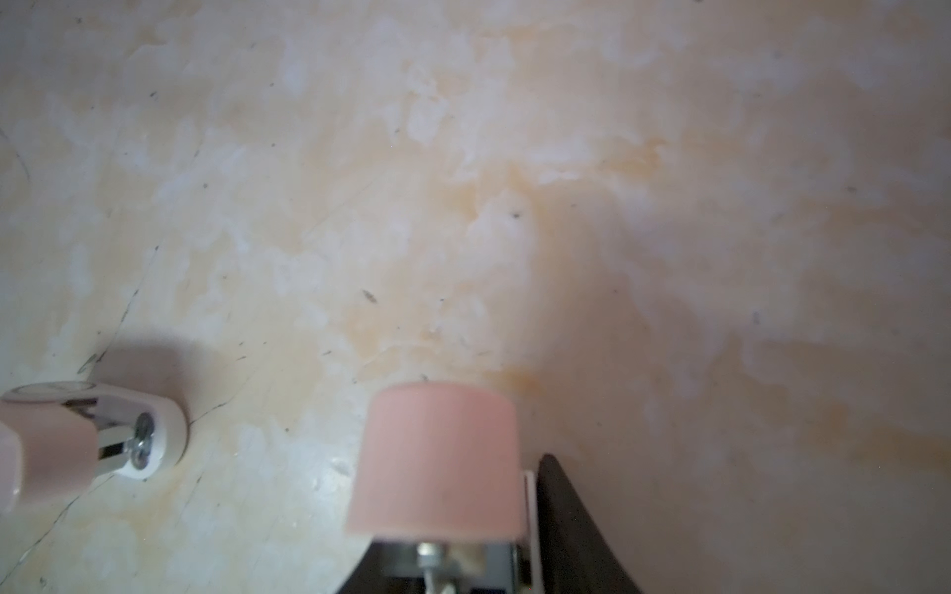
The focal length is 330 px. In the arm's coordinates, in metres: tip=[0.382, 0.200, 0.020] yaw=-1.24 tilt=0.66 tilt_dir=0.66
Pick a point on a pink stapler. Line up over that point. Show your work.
Pink stapler: pixel (437, 463)
Where the gripper would land: (485, 468)
Offset right in the image ~ 0.006 m (as if seen from straight overhead; perspective puts the point's pixel left of the landing spot)
Offset up in the image ~ 0.019 m
Image right, in the arm's axes = (cos(yaw), sin(yaw)) = (cos(-1.24), sin(-1.24)) = (0.325, -0.946)
Image up, in the arm's axes = (-sin(yaw), cos(yaw)) = (0.946, 0.325)
Move = offset right * image right + offset up * image up = 0.006 * (0.325, -0.946) + 0.019 * (0.946, 0.325) = (0.020, 0.000) m
New position = tip + move = (0.382, 0.200) + (0.020, 0.000) = (0.402, 0.200) m
Distance to move = sqrt(0.020**2 + 0.000**2) = 0.02000 m
Lined up already (within 0.02 m)? 0.02000 >= 0.02, so no
